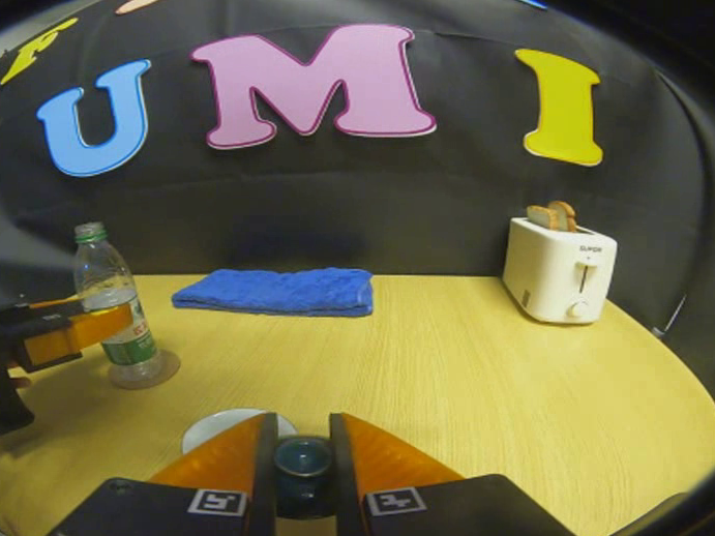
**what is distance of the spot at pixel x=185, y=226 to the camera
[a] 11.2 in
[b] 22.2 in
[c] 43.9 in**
b

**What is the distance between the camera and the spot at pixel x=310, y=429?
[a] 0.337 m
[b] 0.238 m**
b

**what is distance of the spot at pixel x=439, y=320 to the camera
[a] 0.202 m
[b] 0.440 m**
b

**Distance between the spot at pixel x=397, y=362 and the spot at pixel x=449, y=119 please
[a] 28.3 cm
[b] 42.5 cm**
b

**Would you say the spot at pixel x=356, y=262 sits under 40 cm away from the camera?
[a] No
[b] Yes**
a

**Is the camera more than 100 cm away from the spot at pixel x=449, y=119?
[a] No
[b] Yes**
a

